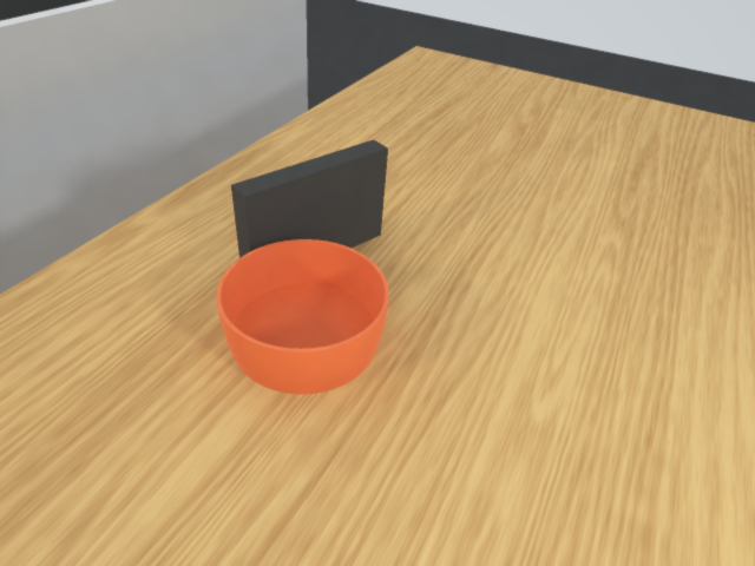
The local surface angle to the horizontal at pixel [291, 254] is 87°.
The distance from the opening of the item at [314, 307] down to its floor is 4.4 cm.
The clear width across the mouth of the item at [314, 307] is 12.4 cm.
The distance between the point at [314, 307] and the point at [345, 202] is 10.5 cm.
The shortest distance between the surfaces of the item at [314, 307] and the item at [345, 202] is 0.8 cm.
